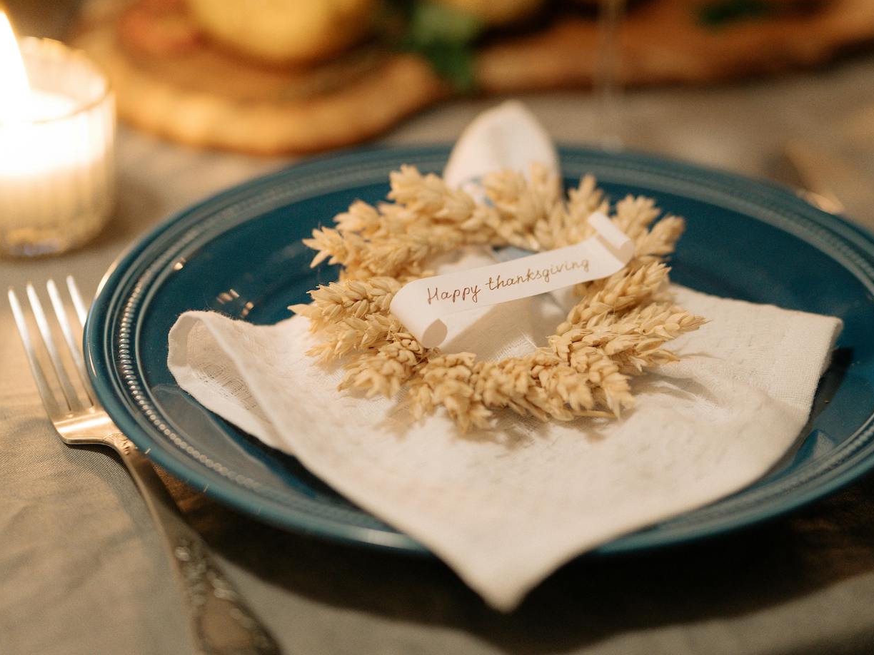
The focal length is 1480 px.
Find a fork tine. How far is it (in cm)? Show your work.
Location: (32, 357)
Opposite edges: (8, 288), (53, 417)
Apparent size = √((53 - 8)² + (417 - 288)²) = 137 px
Actual size ≈ 4.3 cm
Depth = focal length × actual size / apparent size = 1480 × 4.3 / 137 = 46.5 cm
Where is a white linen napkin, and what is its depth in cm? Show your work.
Location: (522, 461)
Opposite edges: (195, 397), (800, 429)
Apparent size = √((800 - 195)² + (429 - 397)²) = 606 px
Actual size ≈ 17.0 cm
Depth = focal length × actual size / apparent size = 1480 × 17.0 / 606 = 41.5 cm
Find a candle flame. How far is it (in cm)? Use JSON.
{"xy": [8, 69], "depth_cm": 54.0}
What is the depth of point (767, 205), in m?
0.522
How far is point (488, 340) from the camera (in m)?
0.450
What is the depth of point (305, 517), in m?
0.375
